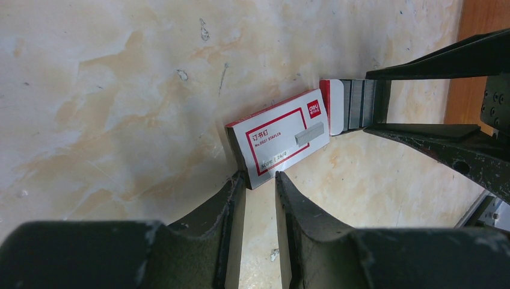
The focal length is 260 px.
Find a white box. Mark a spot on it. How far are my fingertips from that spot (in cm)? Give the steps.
Where the fingertips would meet: pixel (259, 178), depth ≈ 14.9 cm
White box: pixel (280, 133), depth ≈ 15.3 cm
Ahead = object depth - fingertip depth = 15.3 - 14.9 = 0.4 cm
Right of the fingertips ≈ 1.3 cm
Down from the fingertips ≈ -2.6 cm
Total distance = sqrt(ahead^2 + right^2 + down^2) = sqrt(0.4^2 + 1.3^2 + (-2.6)^2) = 2.9 cm
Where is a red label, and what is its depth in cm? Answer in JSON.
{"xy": [314, 108], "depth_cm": 16.6}
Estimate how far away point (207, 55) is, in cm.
13.3
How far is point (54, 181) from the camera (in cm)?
10.3
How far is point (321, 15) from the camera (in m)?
0.176
